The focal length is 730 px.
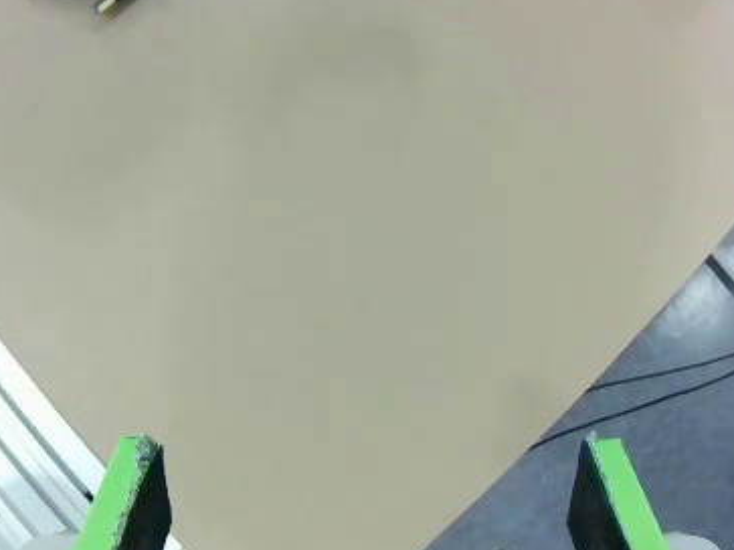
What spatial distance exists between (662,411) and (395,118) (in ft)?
3.648

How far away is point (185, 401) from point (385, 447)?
0.116 meters

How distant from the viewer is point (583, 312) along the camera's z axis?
1.371 ft

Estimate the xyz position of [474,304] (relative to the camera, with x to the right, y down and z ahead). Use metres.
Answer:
(0.061, 0.017, 0.414)

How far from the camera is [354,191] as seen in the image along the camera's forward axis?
417 millimetres

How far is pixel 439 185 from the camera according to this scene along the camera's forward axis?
16.52 inches

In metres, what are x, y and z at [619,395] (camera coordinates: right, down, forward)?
(0.479, 0.229, 1.318)

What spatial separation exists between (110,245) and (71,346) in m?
0.063

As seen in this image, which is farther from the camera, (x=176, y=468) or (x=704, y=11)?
(x=704, y=11)

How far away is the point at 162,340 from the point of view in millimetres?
402

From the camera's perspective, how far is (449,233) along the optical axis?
1.370 feet

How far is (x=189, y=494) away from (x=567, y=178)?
288mm

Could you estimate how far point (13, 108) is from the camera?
410 millimetres

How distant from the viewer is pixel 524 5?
43.4 centimetres

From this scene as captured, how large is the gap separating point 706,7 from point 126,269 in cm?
41.7

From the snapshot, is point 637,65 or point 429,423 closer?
point 429,423

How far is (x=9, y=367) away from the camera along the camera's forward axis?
53.3cm

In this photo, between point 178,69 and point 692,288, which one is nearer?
point 178,69

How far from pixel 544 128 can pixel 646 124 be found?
2.72 inches

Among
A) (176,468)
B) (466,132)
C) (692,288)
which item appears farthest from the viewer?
(692,288)

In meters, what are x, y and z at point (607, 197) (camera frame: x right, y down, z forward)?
(0.146, -0.047, 0.425)

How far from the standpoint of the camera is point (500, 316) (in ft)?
1.360

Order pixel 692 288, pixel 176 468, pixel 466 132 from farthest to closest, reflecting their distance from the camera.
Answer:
pixel 692 288, pixel 466 132, pixel 176 468
